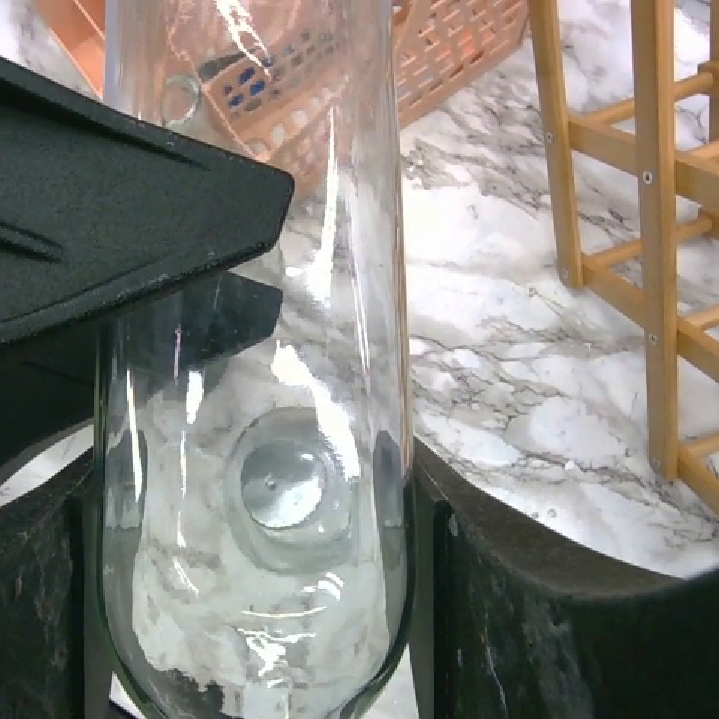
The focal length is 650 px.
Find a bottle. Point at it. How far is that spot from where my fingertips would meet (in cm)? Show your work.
Where the fingertips would meet: at (266, 446), depth ≈ 14.9 cm
Bottle: at (256, 441), depth ≈ 10.9 cm
Forward = object depth − fingertip depth = 10.9 − 14.9 = -4.0 cm
Right of the fingertips ≈ 0.0 cm
Down from the fingertips ≈ -0.6 cm
Distance = √(forward² + right² + down²) = √((-4.0)² + 0.0² + (-0.6)²) = 4.0 cm
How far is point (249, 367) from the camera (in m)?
0.111
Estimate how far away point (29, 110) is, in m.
0.097
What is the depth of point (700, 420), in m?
0.465
